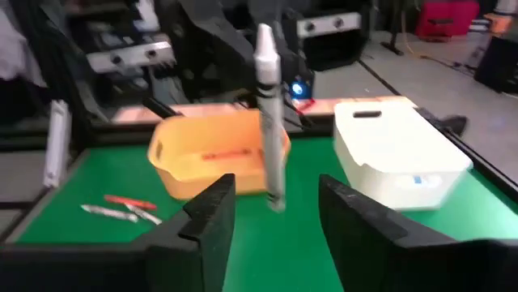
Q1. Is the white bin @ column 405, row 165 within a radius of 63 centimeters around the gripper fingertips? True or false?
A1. True

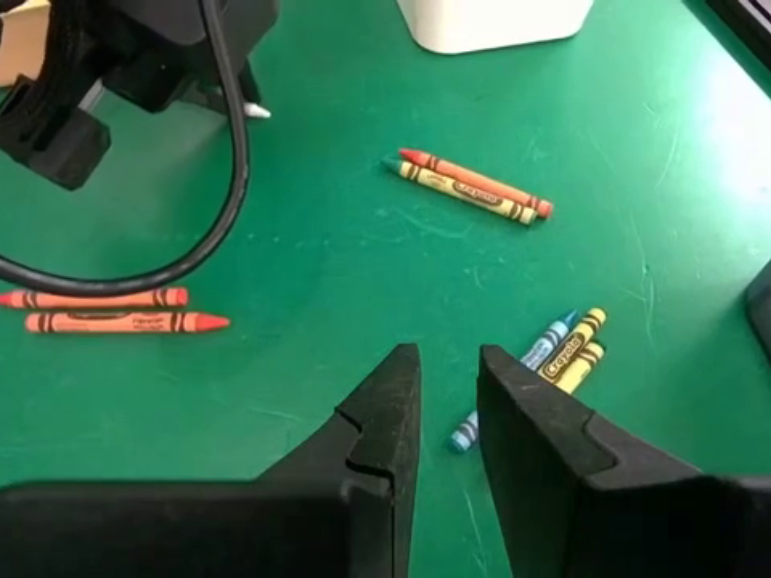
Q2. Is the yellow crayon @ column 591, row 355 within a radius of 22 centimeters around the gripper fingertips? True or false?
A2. True

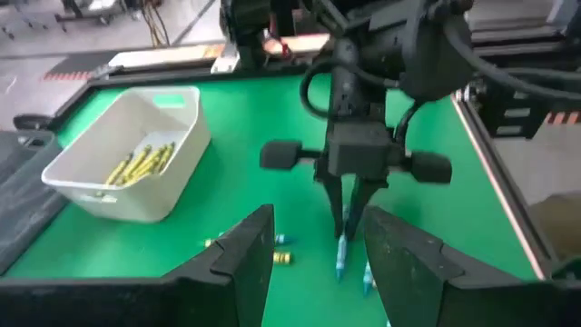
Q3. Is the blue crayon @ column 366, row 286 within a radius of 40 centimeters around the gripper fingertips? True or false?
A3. True

